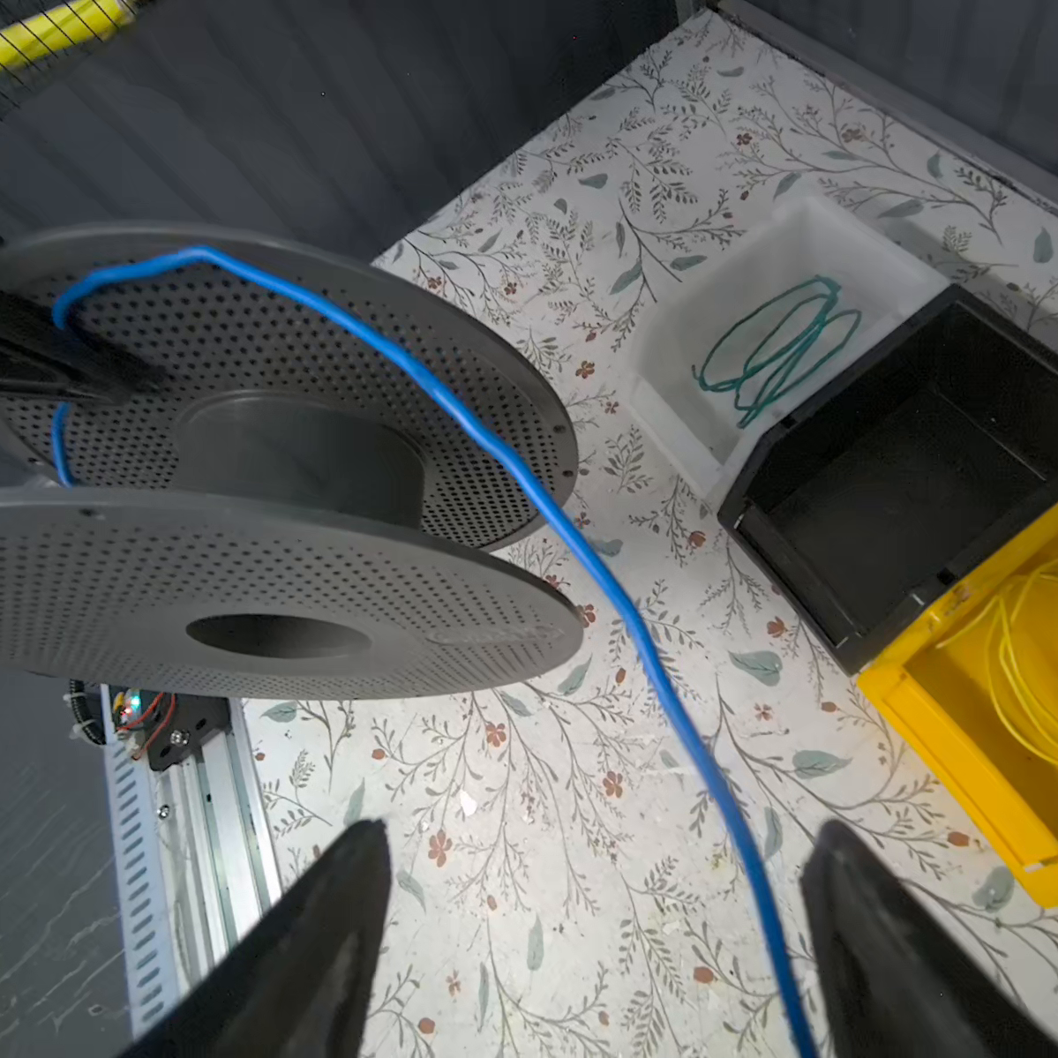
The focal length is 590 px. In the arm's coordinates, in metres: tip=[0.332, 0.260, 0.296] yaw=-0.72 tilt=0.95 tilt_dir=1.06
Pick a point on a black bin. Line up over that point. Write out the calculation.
Black bin: pixel (930, 478)
Where the gripper would land: (731, 831)
Gap right in the picture ~ 0.145 m
Gap up in the picture ~ 0.190 m
Picture right, in the arm's axes = (cos(yaw), sin(yaw)) = (cos(-0.72), sin(-0.72)) = (0.752, -0.659)
Picture up, in the arm's axes = (-sin(yaw), cos(yaw)) = (0.659, 0.752)
Move = gap right * picture right + gap up * picture up = 0.145 * (0.752, -0.659) + 0.190 * (0.659, 0.752) = (0.234, 0.047) m
New position = tip + move = (0.332, 0.260) + (0.234, 0.047) = (0.566, 0.307) m
Distance to move = sqrt(0.234**2 + 0.047**2) = 0.239 m
Lined up already (within 0.02 m)? 0.239 >= 0.02, so no
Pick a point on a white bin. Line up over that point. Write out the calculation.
White bin: pixel (791, 248)
Where the gripper would land: (731, 831)
Gap right in the picture ~ 0.080 m
Gap up in the picture ~ 0.344 m
Picture right, in the arm's axes = (cos(yaw), sin(yaw)) = (cos(-0.72), sin(-0.72)) = (0.752, -0.659)
Picture up, in the arm's axes = (-sin(yaw), cos(yaw)) = (0.659, 0.752)
Move = gap right * picture right + gap up * picture up = 0.080 * (0.752, -0.659) + 0.344 * (0.659, 0.752) = (0.287, 0.206) m
New position = tip + move = (0.332, 0.260) + (0.287, 0.206) = (0.619, 0.466) m
Distance to move = sqrt(0.287**2 + 0.206**2) = 0.353 m
Lined up already (within 0.02 m)? 0.353 >= 0.02, so no
